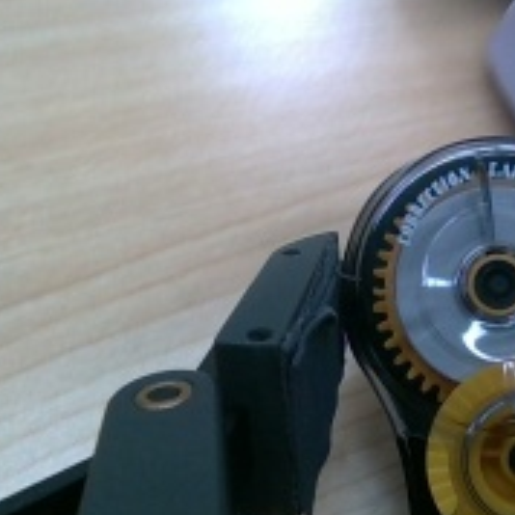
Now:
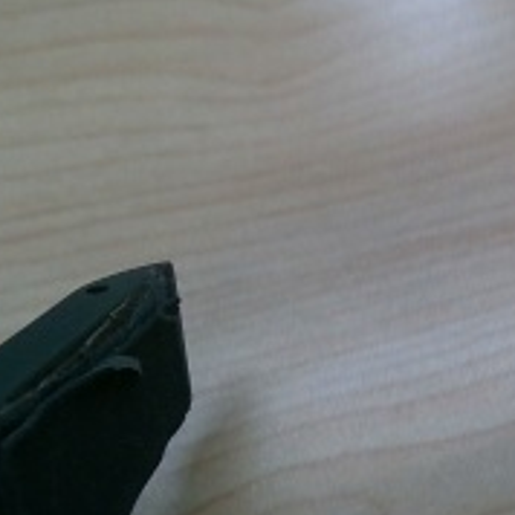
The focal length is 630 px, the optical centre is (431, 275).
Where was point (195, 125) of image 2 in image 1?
out of view
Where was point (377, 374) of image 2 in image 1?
out of view
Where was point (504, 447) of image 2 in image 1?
out of view
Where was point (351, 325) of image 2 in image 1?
out of view
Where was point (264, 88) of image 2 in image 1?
out of view
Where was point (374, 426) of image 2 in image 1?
out of view
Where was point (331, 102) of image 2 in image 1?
out of view
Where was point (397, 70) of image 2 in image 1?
out of view
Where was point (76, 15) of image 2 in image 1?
out of view
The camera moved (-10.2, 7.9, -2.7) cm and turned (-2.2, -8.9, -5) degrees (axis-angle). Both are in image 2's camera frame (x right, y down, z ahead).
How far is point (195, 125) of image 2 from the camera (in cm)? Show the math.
In image 1: out of view, so can't triangulate
Depth by eye ≈ 13.4 cm
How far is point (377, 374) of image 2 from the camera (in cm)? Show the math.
In image 1: out of view, so can't triangulate
Depth by eye ≈ 11.0 cm
